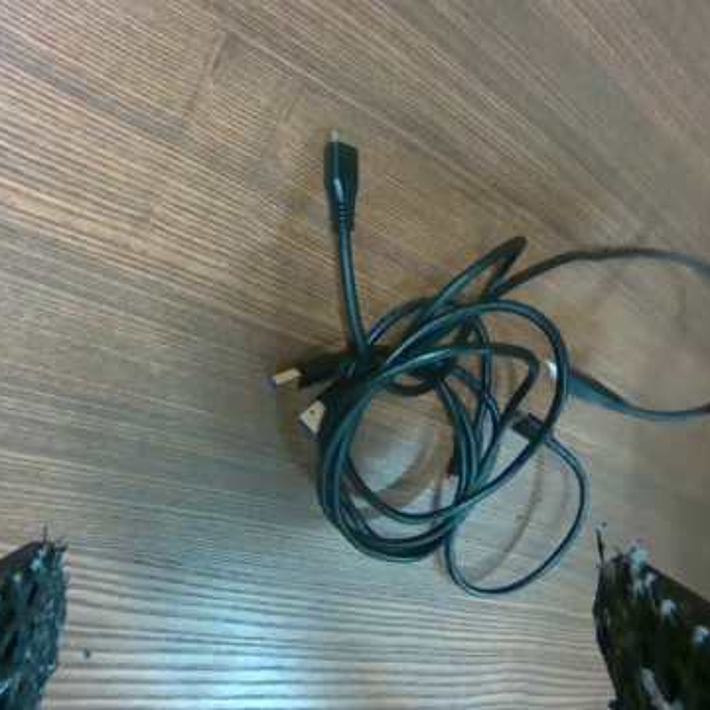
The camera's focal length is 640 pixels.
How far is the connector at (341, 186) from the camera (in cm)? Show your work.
True size ≈ 4.2 cm
Edges: (341, 137), (341, 233)
Size in pixels = 233 − 137 = 96 px
Distance from the camera = focal length × true size / size in pixels = 640 × 4.2 / 96 = 28.0 cm
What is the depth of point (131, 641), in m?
0.295
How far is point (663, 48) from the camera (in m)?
0.379
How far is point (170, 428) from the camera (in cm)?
27.8
